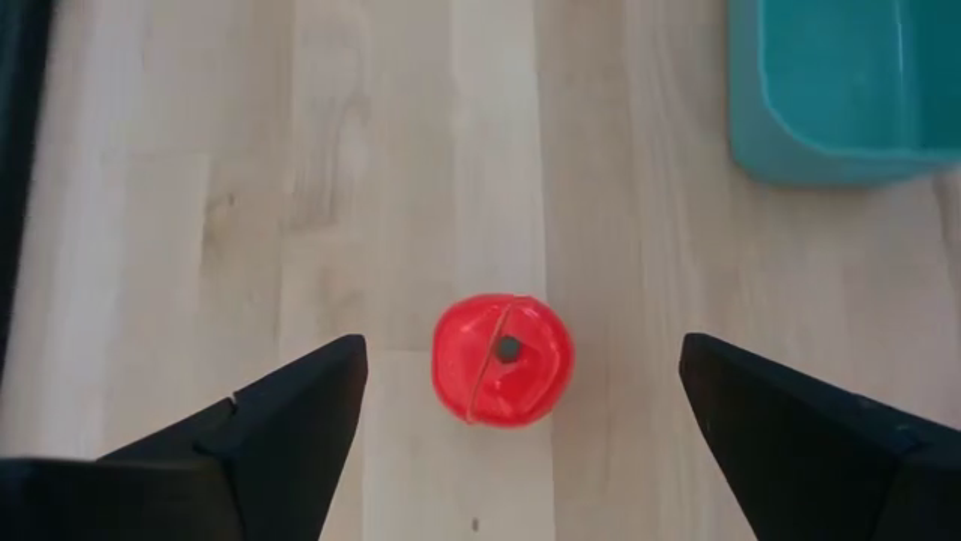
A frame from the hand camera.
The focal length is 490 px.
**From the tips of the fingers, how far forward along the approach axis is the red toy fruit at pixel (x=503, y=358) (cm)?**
~6.9 centimetres

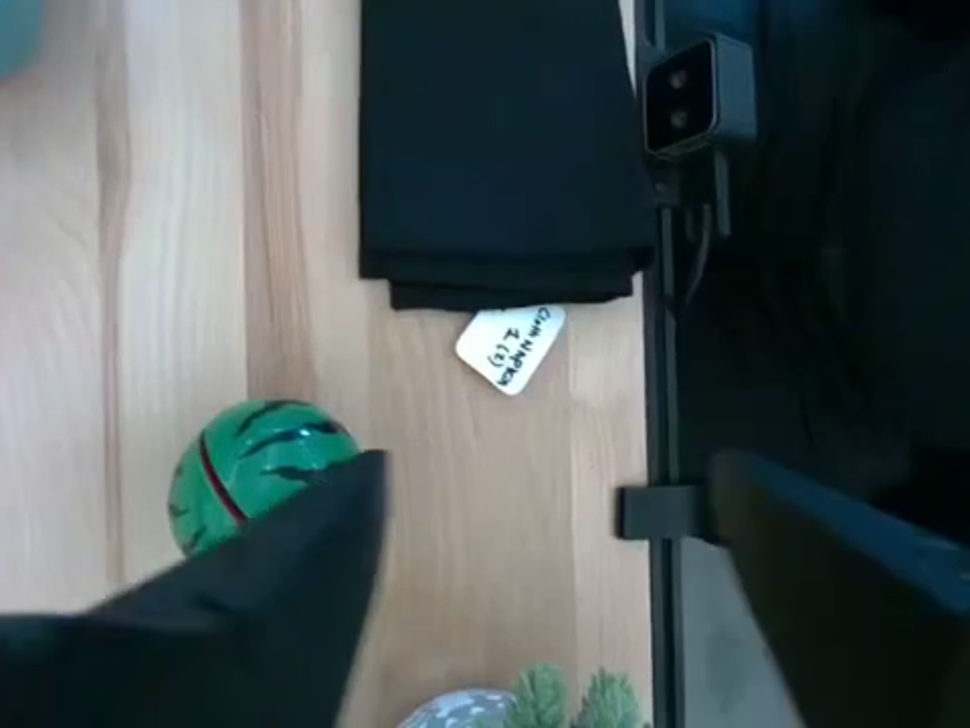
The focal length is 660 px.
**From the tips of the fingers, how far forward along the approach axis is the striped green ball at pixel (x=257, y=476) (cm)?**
~7.0 centimetres

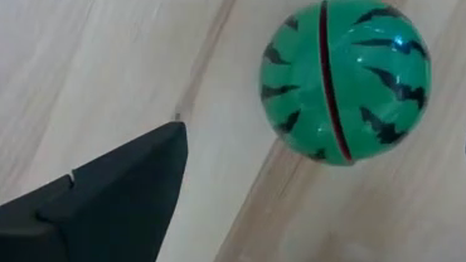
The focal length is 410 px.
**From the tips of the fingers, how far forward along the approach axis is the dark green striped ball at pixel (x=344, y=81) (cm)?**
~1.8 centimetres

